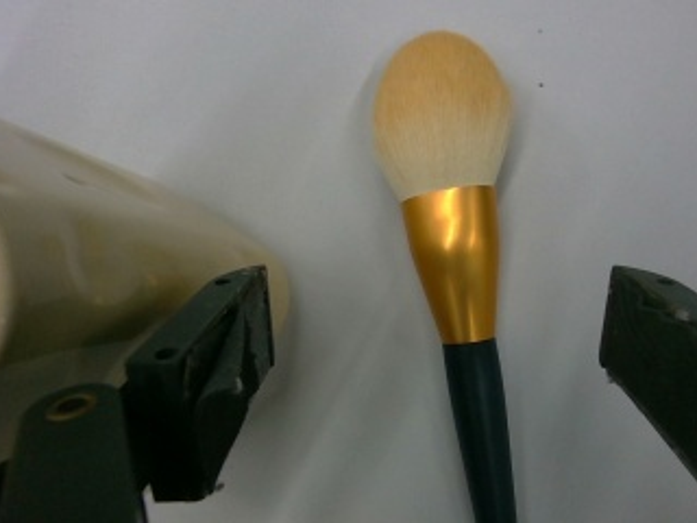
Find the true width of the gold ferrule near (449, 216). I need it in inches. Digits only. 1.0
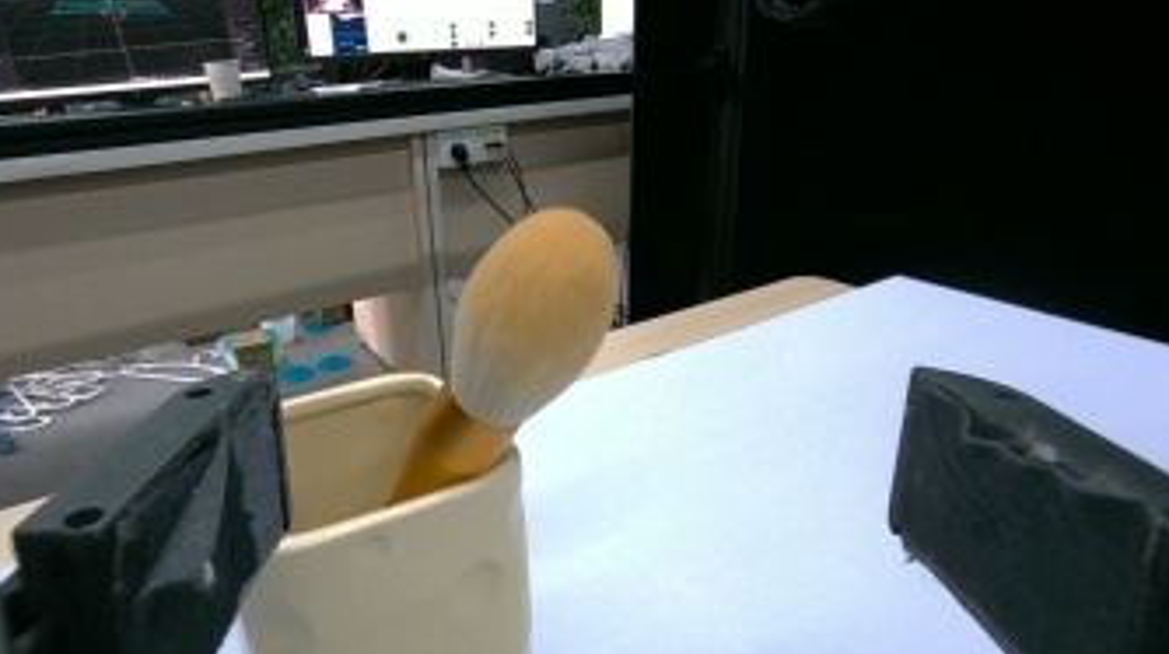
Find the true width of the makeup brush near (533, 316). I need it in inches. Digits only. 1.2
